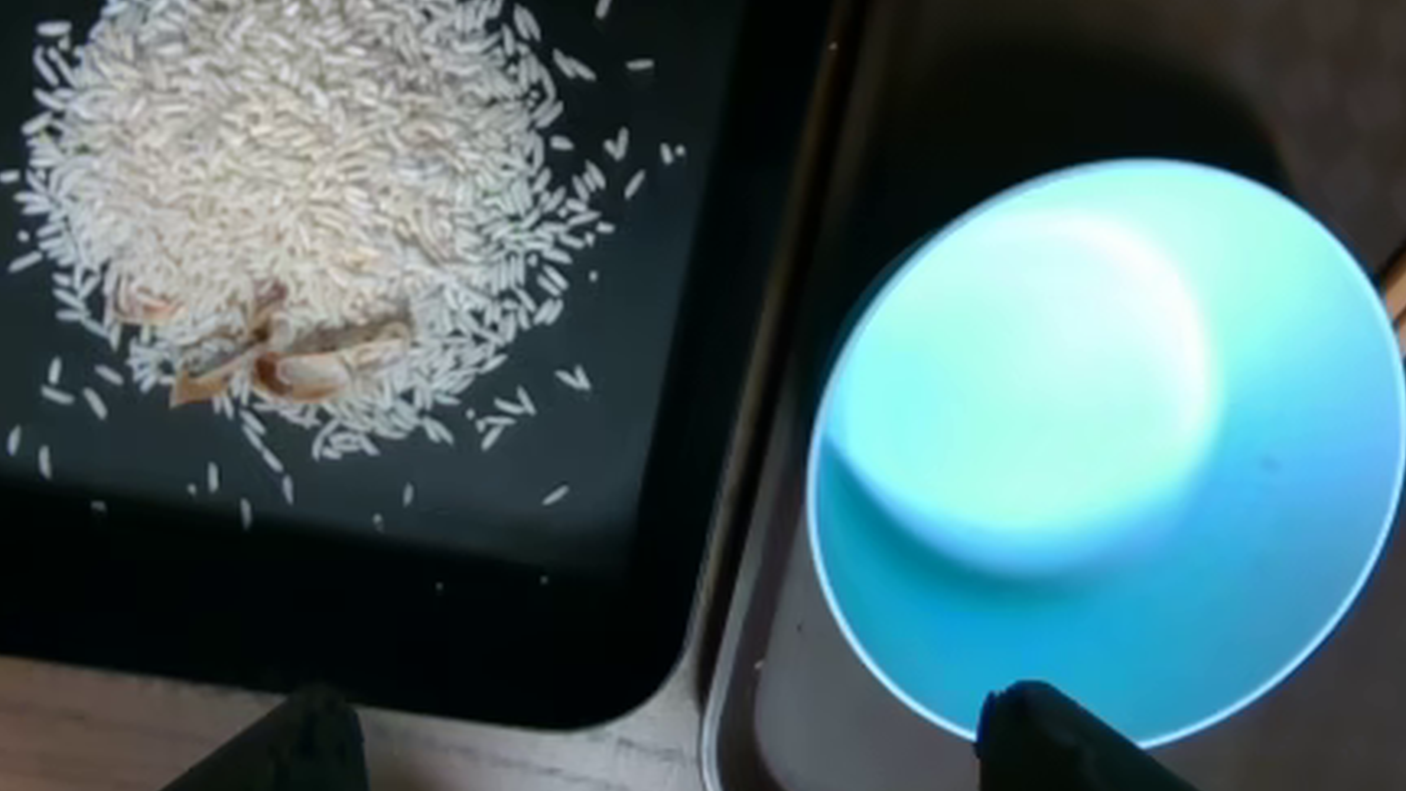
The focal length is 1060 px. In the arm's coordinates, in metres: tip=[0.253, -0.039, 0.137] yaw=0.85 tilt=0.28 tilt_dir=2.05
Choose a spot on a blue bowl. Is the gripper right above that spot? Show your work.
Blue bowl: at (1108, 441)
Going straight down, the gripper lands at: (593, 389)
Offset right in the picture ~ 0.121 m
Offset up in the picture ~ -0.013 m
Picture right, in the arm's axes = (cos(yaw), sin(yaw)) = (cos(0.85), sin(0.85)) = (0.660, 0.751)
Picture up, in the arm's axes = (-sin(yaw), cos(yaw)) = (-0.751, 0.660)
Move = offset right * picture right + offset up * picture up = 0.121 * (0.660, 0.751) + (-0.013) * (-0.751, 0.660) = (0.090, 0.082) m
Goal = tip + move = (0.253, -0.039) + (0.090, 0.082) = (0.343, 0.043) m
Distance to move = sqrt(0.090**2 + 0.082**2) = 0.122 m
Lined up (within 0.02 m)? 0.122 >= 0.02, so no
